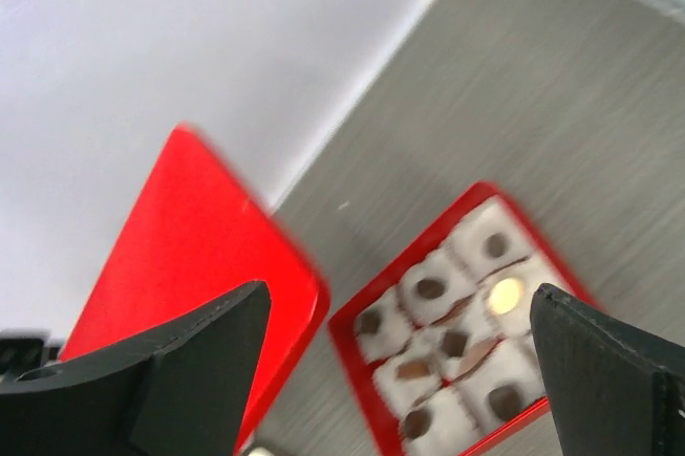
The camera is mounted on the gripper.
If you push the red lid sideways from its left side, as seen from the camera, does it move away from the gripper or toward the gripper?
toward the gripper
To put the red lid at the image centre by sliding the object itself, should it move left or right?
right
